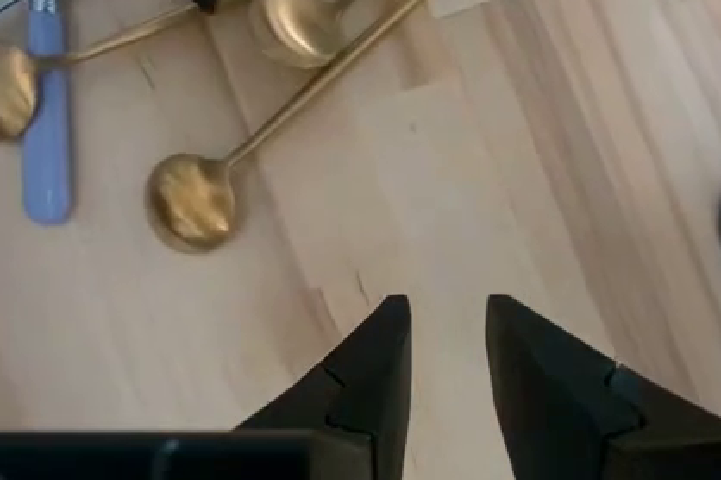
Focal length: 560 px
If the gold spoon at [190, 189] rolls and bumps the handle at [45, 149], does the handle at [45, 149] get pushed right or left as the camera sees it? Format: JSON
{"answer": "left"}

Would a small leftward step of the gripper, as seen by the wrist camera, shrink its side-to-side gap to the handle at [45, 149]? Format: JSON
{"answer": "yes"}

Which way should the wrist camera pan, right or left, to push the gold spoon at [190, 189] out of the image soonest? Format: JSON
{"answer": "right"}

